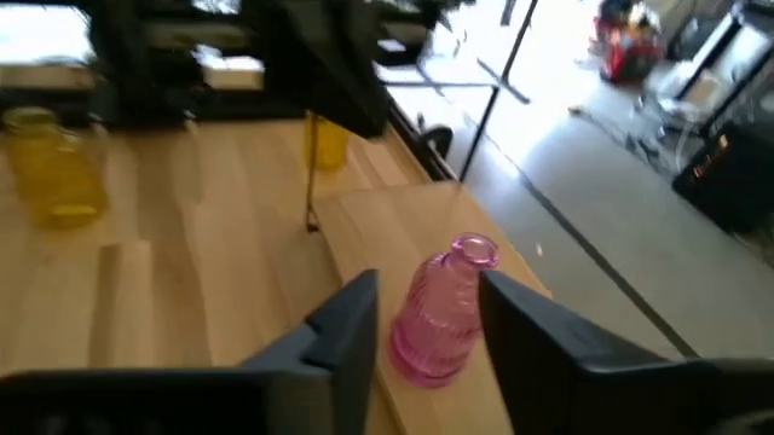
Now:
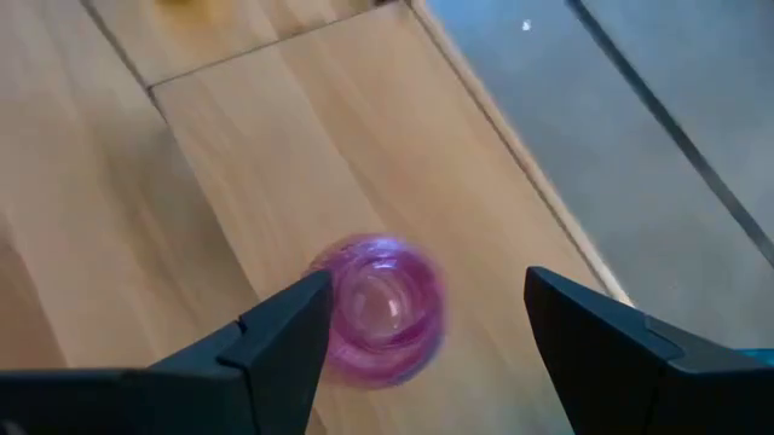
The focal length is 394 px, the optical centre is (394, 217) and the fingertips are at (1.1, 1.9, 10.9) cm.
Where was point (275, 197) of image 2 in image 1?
[374, 263]
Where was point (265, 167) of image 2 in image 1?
[370, 246]
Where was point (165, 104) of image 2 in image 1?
[316, 210]
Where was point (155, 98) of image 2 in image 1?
[311, 207]
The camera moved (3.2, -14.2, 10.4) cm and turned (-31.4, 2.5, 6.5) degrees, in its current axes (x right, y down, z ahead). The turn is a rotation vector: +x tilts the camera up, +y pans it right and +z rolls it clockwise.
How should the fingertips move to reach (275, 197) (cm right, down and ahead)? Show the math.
Same point in image 1: (374, 263)
Lens distortion: small
With the camera's turn undone = (374, 263) rotated by (31.4, -2.5, -6.5) degrees = (346, 39)
Parallax in y = 39 - 197 = -158 px
Pixels from centre = 39 - 217 = -178 px
Depth = (focal length * move down - pixels from centre * move ahead) / parallax = (394 * (-14.2) - (-178) * 10.4) / (-158) = (-5594.8 - (-1851.2)) / (-158) = -3743.6 / (-158) = 23.7 cm
Right of the camera = (x - centre x) * depth / focal length = (275 - 394) * 23.7 / 394 = -7.2 cm
Down from the camera = (y - centre y) * depth / focal length = (197 - 217) * 23.7 / 394 = -1.2 cm
From the fingertips = (right, down, depth) - fingertips = (-7.2, -1.2, 23.7) - (1.1, 1.9, 10.9) = (-8.3, -3.1, 12.8) cm
Between the fingers? no
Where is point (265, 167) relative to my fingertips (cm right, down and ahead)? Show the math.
Same point in image 1: (370, 246)
Lens distortion: small
With the camera's turn undone = (370, 246) rotated by (31.4, -2.5, -6.5) degrees = (339, 19)
Parallax in y = 19 - 167 = -148 px
Pixels from centre = 19 - 217 = -198 px
Depth = (focal length * move down - pixels from centre * move ahead) / parallax = (394 * (-14.2) - (-198) * 10.4) / (-148) = (-5594.8 - (-2059.2)) / (-148) = -3535.6 / (-148) = 23.9 cm
Right of the camera = (x - centre x) * depth / focal length = (265 - 394) * 23.9 / 394 = -7.8 cm
Down from the camera = (y - centre y) * depth / focal length = (167 - 217) * 23.9 / 394 = -3.0 cm
From the fingertips = (right, down, depth) - fingertips = (-7.8, -3.0, 23.9) - (1.1, 1.9, 10.9) = (-8.9, -4.9, 13.0) cm
Between the fingers? no
